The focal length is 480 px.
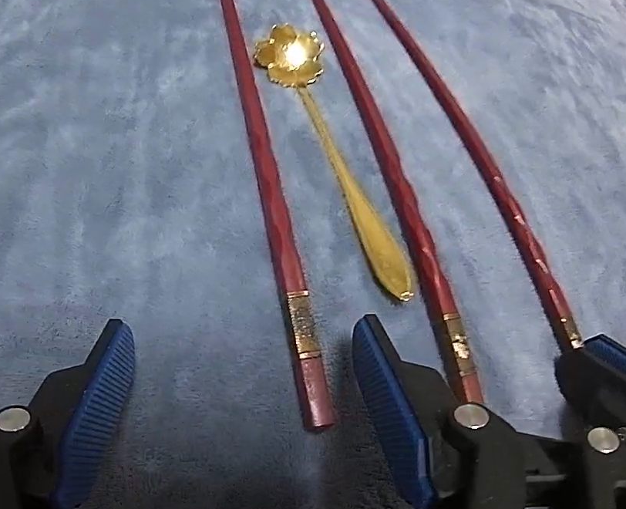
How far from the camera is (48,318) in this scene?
0.397 ft

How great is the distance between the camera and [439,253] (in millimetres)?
158

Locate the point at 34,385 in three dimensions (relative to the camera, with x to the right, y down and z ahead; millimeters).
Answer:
(-75, 39, 112)

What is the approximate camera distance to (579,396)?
13.6 centimetres

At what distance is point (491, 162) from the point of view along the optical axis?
18.0cm

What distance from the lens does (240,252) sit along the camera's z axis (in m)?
0.144

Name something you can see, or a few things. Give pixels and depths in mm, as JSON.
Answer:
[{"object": "gold spoon", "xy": [336, 156], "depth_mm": 167}]

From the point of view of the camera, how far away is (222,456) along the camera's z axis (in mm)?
117

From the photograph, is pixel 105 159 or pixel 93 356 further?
pixel 105 159

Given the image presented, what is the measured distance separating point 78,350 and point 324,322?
71mm

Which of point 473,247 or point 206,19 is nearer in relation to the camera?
point 473,247

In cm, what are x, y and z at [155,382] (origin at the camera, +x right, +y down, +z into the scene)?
(-4.2, 3.6, 12.1)

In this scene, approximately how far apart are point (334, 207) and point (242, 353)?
58 millimetres

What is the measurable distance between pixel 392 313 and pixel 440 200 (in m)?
0.049

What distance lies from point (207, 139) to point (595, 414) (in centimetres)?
16.1

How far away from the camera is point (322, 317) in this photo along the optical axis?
0.140 meters

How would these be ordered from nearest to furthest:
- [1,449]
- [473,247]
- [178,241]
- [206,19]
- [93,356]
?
[1,449] < [93,356] < [178,241] < [473,247] < [206,19]

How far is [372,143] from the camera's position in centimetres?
17.4
